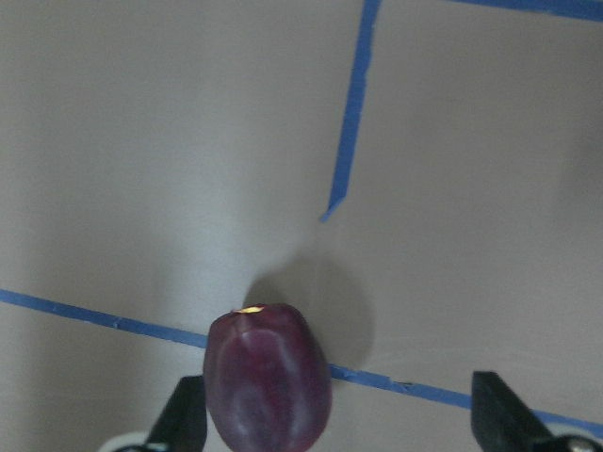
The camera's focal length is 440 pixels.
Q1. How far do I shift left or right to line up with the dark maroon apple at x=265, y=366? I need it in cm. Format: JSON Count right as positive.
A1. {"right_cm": -3.2}

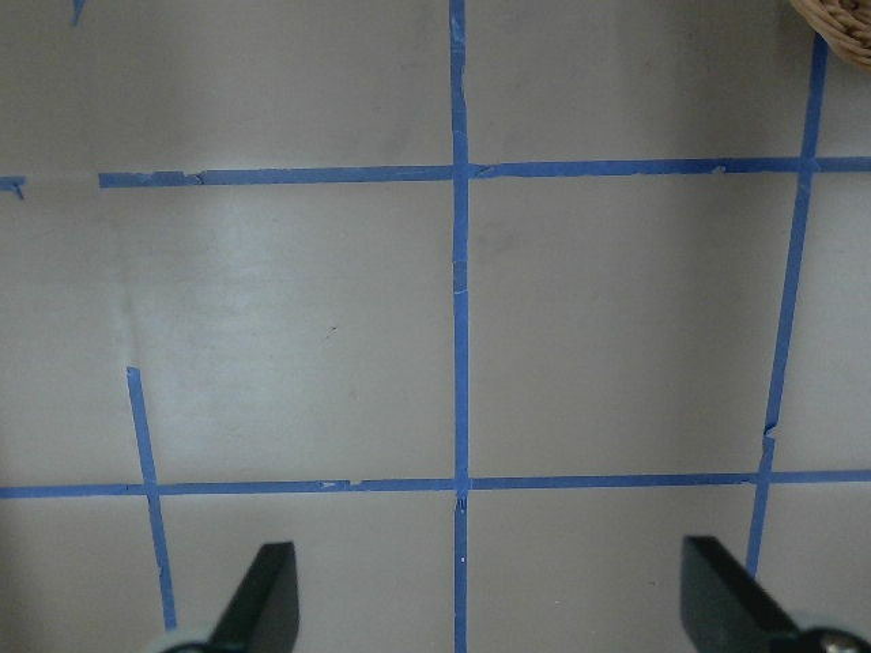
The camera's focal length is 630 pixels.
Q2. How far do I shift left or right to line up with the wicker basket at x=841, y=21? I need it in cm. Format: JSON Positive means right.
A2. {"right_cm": 20.3}

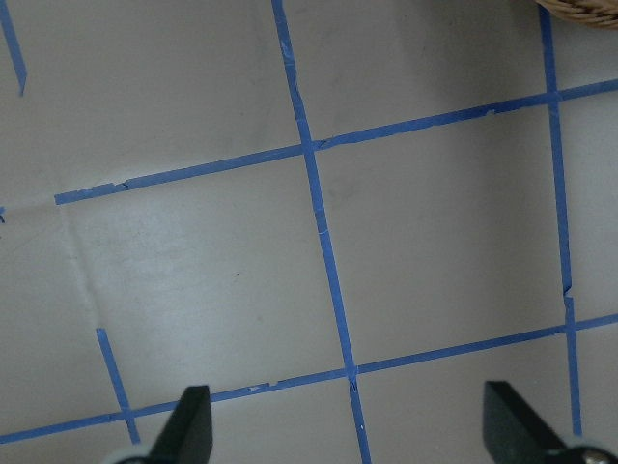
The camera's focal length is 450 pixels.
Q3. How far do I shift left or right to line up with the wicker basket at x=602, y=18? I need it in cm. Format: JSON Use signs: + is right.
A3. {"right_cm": 20.7}

